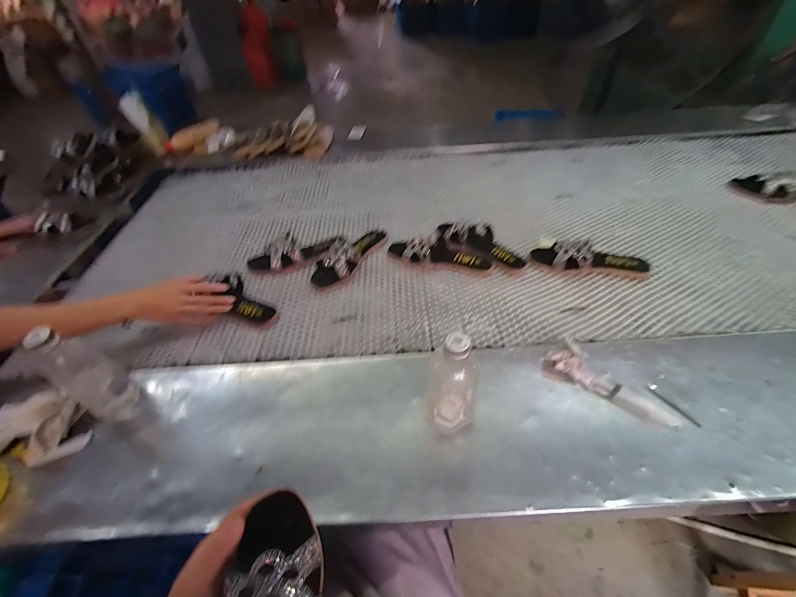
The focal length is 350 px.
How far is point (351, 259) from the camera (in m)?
0.792
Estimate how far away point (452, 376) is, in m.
0.441
